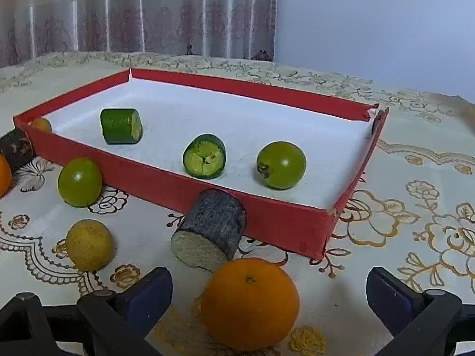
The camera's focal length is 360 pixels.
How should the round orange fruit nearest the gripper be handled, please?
Grip it gently to avoid bruising
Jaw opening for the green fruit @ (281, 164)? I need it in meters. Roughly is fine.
0.04
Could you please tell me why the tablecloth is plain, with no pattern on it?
It isn't plain; it has a floral pattern
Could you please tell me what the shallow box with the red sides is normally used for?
Holding or carrying items
